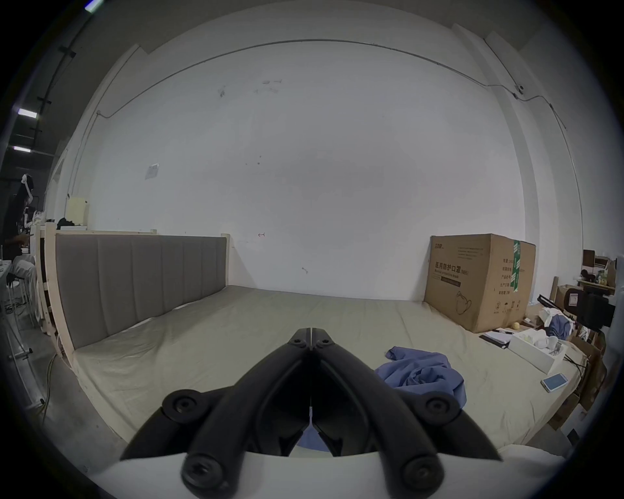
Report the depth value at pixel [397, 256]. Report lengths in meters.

1.231 meters

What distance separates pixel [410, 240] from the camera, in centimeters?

121.9 centimeters

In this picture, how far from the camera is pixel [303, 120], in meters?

1.232 meters

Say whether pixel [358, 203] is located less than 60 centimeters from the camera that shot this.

no

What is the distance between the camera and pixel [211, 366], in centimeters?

40.0 centimeters

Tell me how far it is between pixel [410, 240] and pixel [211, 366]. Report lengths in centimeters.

134.7 centimeters

